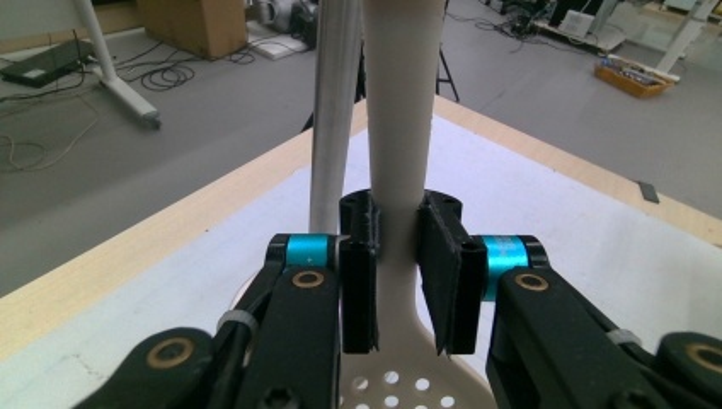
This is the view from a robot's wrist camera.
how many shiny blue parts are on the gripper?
two

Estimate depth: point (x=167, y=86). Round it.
176 cm

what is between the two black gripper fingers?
the handle of a beige utensil

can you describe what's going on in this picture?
a black robot gripper with blue accents is holding a beige utensil with holes in it upright over a white-covered table, with cables, a cardboard box and other gear on the grey floor behind.

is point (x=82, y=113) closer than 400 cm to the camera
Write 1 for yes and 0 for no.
1

